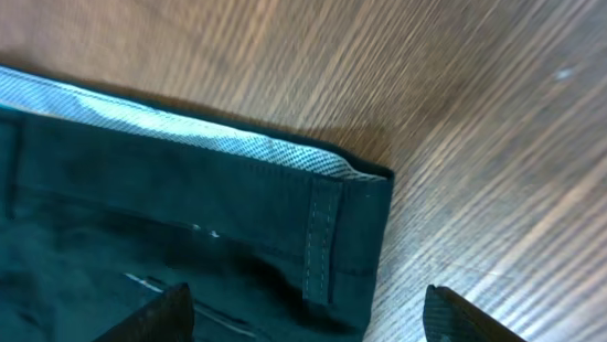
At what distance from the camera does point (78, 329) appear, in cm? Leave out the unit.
22.4
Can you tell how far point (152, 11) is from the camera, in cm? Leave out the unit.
15.1
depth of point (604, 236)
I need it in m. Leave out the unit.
0.115
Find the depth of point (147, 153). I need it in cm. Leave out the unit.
15.9
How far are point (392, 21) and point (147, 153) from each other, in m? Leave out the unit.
0.115
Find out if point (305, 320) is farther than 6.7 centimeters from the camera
yes
